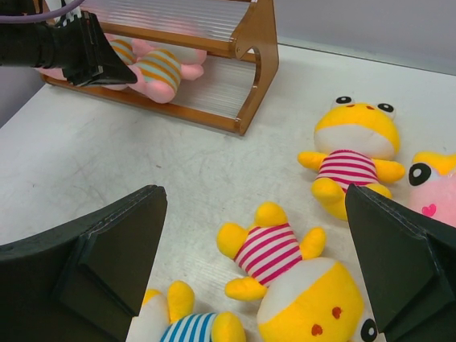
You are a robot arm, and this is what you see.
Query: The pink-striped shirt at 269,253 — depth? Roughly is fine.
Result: approximately 15 inches
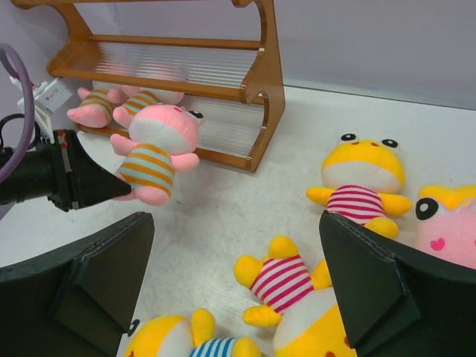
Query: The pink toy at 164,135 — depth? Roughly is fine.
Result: approximately 17 inches
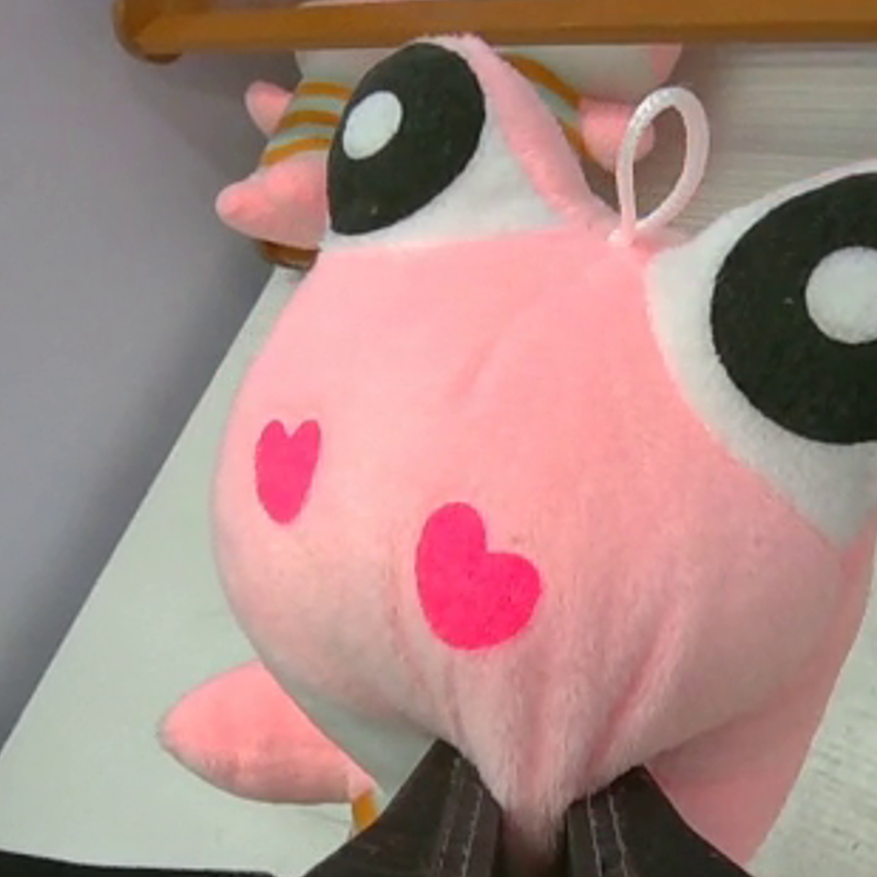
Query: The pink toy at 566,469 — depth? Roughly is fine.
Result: approximately 4 inches
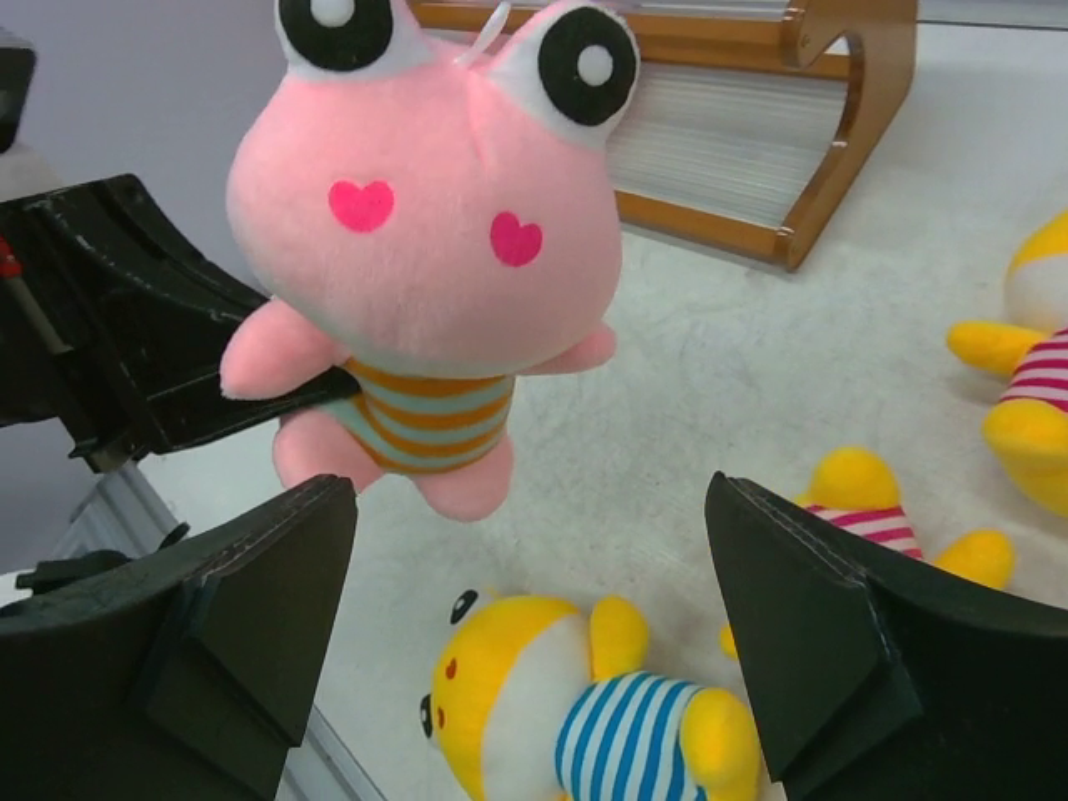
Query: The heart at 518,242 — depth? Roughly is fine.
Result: approximately 7 inches
